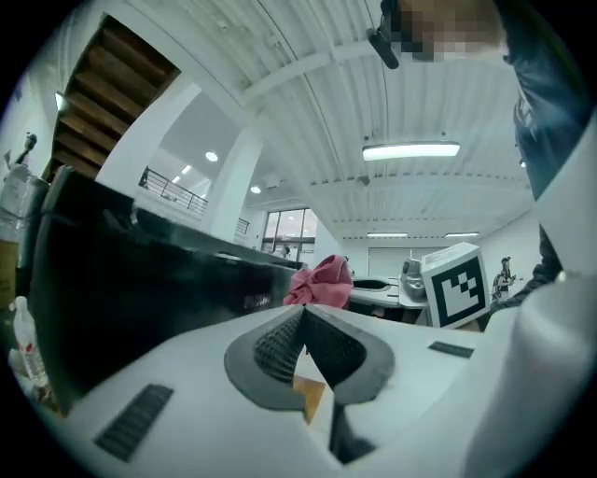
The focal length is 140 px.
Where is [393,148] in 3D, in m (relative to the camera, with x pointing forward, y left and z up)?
(1.294, -1.045, 0.986)

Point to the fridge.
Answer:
(121, 289)

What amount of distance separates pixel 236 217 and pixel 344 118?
66.85 inches

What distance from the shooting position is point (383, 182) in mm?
2209

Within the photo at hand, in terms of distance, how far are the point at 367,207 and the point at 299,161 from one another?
211.9cm

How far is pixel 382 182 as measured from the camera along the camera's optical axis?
2216 millimetres

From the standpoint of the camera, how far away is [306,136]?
1.75 metres

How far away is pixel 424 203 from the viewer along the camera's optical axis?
2.67 meters

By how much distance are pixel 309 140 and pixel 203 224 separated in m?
1.76

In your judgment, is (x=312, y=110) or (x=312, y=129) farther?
(x=312, y=129)

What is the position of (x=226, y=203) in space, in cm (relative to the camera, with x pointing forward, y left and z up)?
(108.4, 63.3, 26.1)

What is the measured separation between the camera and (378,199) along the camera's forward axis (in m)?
2.92

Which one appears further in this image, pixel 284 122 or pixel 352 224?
pixel 352 224

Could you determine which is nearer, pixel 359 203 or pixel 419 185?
pixel 419 185

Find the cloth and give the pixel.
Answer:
(322, 280)

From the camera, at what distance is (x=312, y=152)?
2028 millimetres

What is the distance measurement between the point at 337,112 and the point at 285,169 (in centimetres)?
111.4

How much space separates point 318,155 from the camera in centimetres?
207.1

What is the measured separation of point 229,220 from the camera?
3.680 feet
